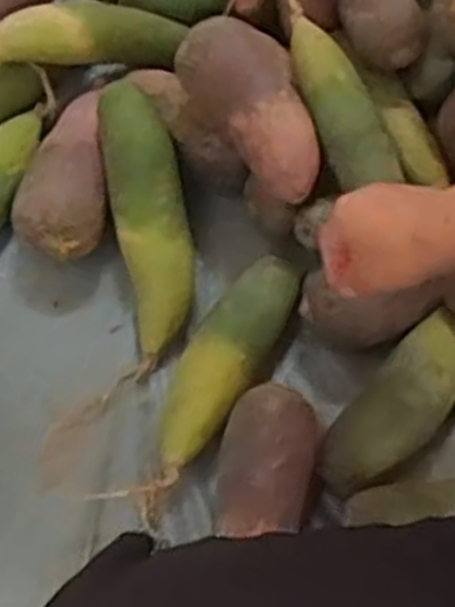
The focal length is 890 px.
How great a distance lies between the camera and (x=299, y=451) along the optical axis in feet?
2.203

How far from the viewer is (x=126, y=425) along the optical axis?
74.0cm

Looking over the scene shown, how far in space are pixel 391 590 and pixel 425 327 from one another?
0.400 meters

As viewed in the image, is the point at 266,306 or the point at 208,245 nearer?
the point at 266,306

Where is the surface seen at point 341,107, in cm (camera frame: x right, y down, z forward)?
(8.9, -15.4, 70.0)

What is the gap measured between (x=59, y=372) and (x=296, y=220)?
0.238 m

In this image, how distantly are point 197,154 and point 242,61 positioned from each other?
0.092 metres

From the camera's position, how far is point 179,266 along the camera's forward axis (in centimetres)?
73.2

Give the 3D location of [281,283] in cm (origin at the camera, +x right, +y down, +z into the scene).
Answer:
(4.4, -1.7, 72.7)

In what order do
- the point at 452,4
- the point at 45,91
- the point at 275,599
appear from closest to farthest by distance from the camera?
the point at 275,599 < the point at 452,4 < the point at 45,91

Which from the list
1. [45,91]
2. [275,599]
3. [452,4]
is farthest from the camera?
[45,91]

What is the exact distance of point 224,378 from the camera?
694 millimetres

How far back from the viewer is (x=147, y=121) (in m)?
0.735

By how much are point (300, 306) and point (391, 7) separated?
0.821 ft

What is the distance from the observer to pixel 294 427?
2.208 ft

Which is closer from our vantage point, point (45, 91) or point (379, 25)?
point (379, 25)

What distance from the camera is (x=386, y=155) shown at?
0.699 m

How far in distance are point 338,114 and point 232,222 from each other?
148 mm

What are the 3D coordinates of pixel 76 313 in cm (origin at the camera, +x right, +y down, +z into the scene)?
(-13.1, 0.8, 76.4)

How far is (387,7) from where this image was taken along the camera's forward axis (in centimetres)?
71.5

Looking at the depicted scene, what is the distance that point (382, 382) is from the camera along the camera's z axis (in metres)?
0.704

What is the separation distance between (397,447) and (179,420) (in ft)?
0.537

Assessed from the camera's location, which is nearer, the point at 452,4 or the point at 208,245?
the point at 452,4
